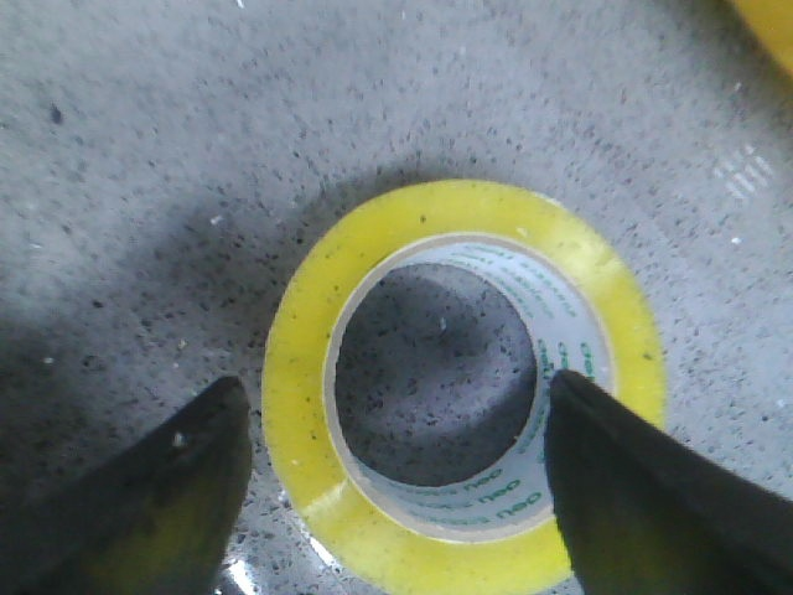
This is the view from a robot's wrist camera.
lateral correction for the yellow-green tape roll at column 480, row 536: Right
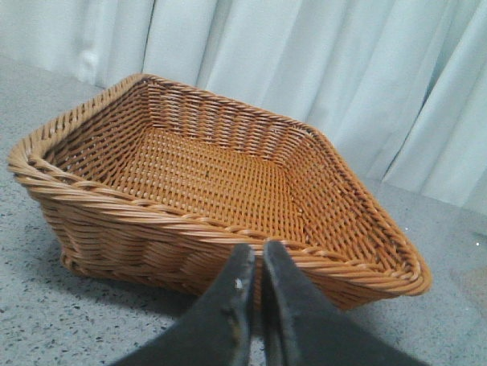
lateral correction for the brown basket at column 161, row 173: Left
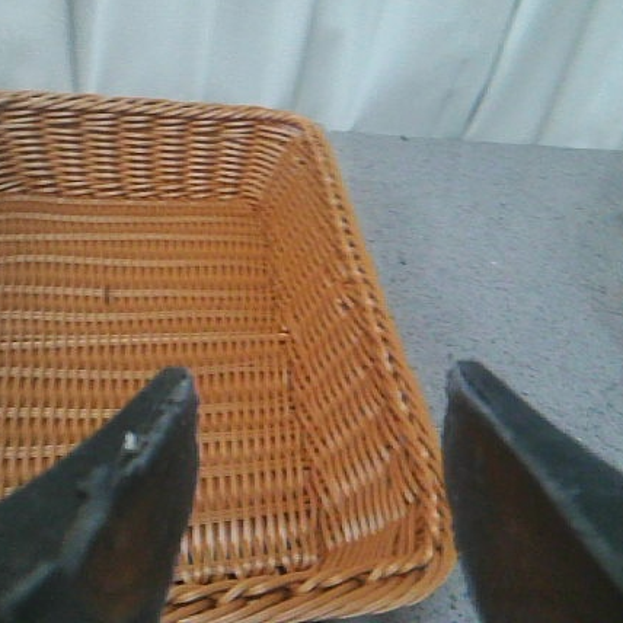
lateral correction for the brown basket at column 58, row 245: Left
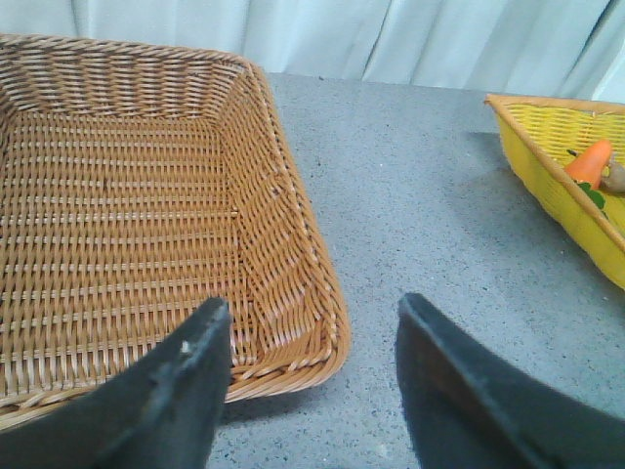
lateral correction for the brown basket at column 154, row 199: Left
